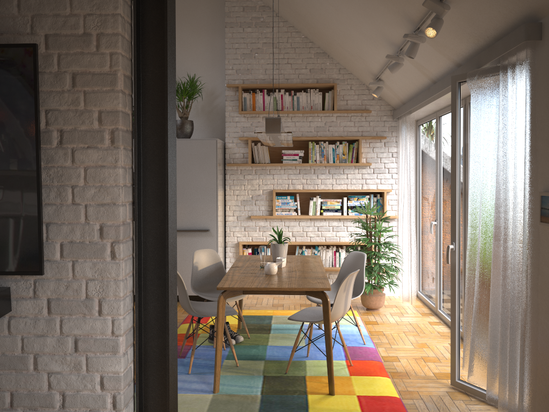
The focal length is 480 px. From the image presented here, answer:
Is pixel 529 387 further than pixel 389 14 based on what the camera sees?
No

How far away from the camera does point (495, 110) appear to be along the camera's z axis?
3081 millimetres

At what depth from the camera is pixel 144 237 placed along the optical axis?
1948mm

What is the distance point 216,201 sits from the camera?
5744 mm

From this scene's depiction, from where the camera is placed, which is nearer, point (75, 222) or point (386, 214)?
point (75, 222)

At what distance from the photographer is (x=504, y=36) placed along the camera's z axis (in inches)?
118

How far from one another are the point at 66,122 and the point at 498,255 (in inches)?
102

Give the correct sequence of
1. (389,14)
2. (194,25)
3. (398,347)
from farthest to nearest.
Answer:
1. (194,25)
2. (398,347)
3. (389,14)

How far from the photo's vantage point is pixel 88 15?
1.78m

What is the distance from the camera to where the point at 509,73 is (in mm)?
2888

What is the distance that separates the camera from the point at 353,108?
20.2 feet

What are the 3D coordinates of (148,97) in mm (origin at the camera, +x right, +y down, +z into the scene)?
(-516, -361, 1939)

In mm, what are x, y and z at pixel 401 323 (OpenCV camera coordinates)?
(1331, 1435, 4964)

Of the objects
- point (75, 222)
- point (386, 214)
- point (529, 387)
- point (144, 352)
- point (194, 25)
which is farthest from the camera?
point (194, 25)

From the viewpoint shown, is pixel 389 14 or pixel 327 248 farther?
pixel 327 248

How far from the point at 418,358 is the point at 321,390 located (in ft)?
3.56

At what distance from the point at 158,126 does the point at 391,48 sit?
3.16 meters

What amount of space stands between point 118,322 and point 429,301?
14.9 feet

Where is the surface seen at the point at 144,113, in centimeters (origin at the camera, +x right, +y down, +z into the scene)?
(-53, -30, 194)

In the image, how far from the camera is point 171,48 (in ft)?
6.37

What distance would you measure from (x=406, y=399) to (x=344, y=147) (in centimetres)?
353

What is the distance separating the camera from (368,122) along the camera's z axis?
614 cm

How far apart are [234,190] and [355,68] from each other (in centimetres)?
218
